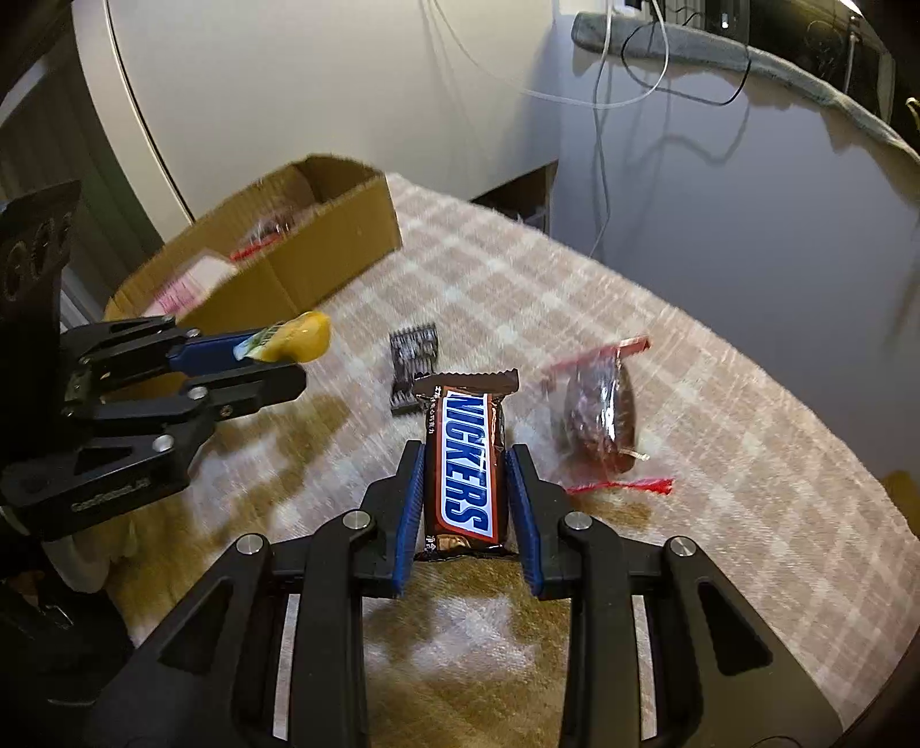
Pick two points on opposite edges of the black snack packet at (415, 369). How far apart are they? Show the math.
Real size ~ 2.3 cm
Opposite edges: (393, 369), (436, 369)
Size in the image = 436 - 393 = 43 px
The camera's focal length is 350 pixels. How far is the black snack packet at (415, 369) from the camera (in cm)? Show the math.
Depth = focal length * real size / size in the image = 350 * 2.3 / 43 = 18.7 cm
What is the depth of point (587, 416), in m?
0.132
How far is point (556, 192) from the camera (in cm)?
68.9
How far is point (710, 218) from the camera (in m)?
0.440
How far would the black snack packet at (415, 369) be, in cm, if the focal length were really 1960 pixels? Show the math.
Depth = focal length * real size / size in the image = 1960 * 2.3 / 43 = 104.8 cm
